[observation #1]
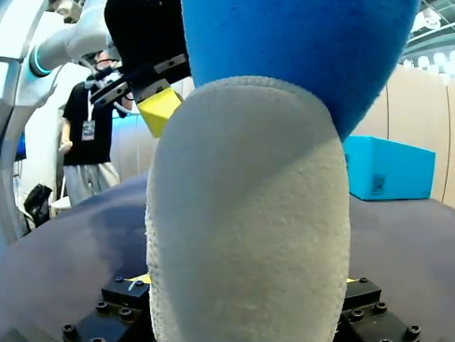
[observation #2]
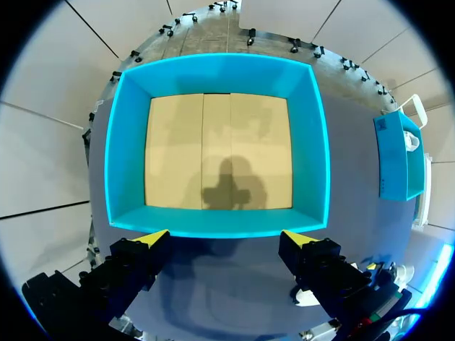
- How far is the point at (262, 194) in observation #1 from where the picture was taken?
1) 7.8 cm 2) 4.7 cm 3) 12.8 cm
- 2)
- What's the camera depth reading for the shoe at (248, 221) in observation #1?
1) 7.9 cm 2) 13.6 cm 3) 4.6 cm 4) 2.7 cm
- 3)
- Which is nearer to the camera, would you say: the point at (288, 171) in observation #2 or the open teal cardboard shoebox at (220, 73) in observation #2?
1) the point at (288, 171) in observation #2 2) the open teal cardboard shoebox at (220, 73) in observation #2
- 2)
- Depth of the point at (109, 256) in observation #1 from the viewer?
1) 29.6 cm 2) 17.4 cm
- 2)
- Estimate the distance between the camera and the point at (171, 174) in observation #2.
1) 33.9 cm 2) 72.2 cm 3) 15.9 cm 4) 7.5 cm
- 1)
